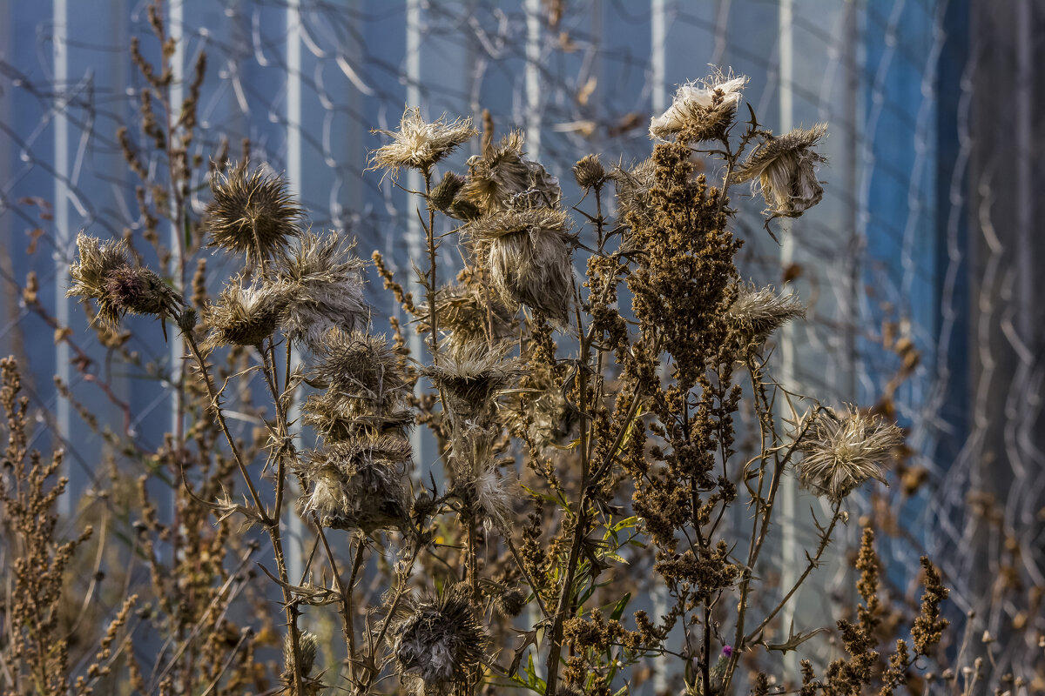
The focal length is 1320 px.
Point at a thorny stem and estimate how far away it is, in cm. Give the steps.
Position in the image: (430, 263)
Edge pixels: (428, 169), (434, 361)
Apparent size = sqrt((434 - 428)**2 + (361 - 169)**2) = 192 px
Actual size ~ 7.1 cm
Distance from the camera = focal length * actual size / apparent size = 1320 * 7.1 / 192 = 48.8 cm
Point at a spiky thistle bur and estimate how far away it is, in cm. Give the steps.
Position in the image: (529, 257)
Edge pixels: (502, 210), (565, 323)
Apparent size = sqrt((565 - 502)**2 + (323 - 210)**2) = 129 px
Actual size ~ 4.3 cm
Distance from the camera = focal length * actual size / apparent size = 1320 * 4.3 / 129 = 44.0 cm
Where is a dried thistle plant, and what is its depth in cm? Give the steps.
Position in the image: (322, 288)
Edge pixels: (320, 344), (323, 237)
Apparent size = sqrt((323 - 320)**2 + (344 - 237)**2) = 107 px
Actual size ~ 3.7 cm
Distance from the camera = focal length * actual size / apparent size = 1320 * 3.7 / 107 = 45.6 cm
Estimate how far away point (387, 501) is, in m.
0.414
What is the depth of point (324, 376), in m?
0.446
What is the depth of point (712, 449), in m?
0.467
